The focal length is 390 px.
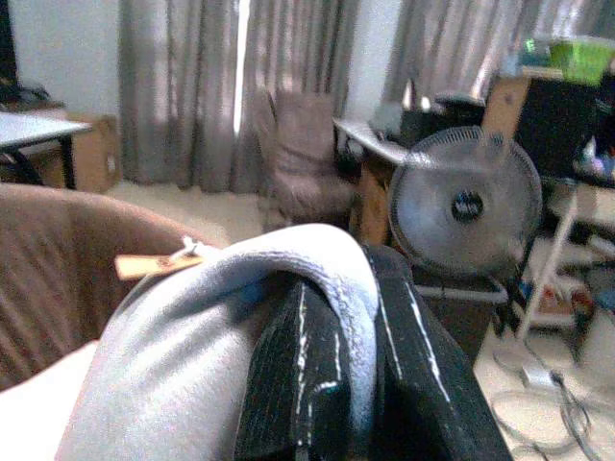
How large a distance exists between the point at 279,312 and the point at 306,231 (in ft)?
0.072

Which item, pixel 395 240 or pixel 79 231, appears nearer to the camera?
pixel 79 231

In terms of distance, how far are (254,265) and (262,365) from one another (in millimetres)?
28

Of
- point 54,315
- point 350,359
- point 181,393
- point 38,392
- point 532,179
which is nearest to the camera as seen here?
point 350,359

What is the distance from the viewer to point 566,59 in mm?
1255

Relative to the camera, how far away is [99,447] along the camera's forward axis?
0.300ft

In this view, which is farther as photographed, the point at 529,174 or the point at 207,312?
the point at 529,174

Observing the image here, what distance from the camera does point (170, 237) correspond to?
27.57 inches

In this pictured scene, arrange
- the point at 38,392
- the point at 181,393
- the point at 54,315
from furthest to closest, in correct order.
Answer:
the point at 54,315 → the point at 38,392 → the point at 181,393

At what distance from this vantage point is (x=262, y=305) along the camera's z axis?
90 millimetres

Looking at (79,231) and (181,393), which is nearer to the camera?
(181,393)

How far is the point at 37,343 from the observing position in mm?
597

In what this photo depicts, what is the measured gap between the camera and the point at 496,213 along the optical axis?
3.900ft

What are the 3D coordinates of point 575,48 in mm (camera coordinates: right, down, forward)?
(827, -565, 1225)

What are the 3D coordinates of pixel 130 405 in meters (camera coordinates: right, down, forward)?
(-0.041, 0.040, 0.090)

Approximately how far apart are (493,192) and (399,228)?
0.297 metres

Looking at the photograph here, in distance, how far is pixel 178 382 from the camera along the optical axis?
0.087 meters

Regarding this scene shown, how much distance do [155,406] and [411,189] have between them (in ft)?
3.865

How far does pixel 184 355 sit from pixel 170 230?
0.662m

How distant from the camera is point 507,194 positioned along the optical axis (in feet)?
3.876

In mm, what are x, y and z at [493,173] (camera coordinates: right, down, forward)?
(552, -169, 1178)

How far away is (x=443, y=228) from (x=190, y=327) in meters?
1.192

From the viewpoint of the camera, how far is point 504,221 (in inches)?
47.07
